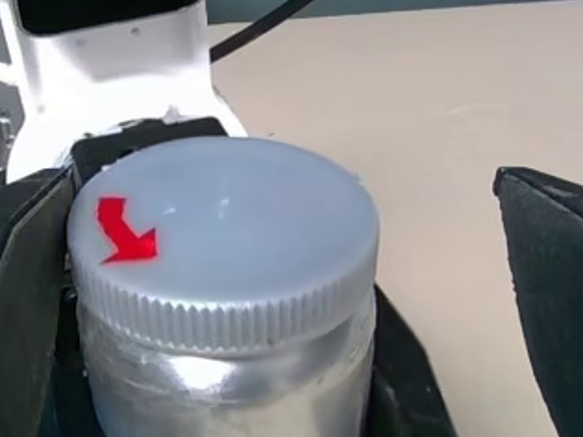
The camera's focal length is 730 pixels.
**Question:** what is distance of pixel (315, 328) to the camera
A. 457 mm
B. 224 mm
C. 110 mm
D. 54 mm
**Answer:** C

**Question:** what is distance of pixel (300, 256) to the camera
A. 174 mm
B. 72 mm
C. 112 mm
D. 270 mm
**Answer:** C

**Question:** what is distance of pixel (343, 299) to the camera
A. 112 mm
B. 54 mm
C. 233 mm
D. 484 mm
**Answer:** A

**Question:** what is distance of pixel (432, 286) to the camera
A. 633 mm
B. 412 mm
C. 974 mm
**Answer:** B

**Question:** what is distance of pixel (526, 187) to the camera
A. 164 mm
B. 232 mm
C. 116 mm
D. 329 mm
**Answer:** C

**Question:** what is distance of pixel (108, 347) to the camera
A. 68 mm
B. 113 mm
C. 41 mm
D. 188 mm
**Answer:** B

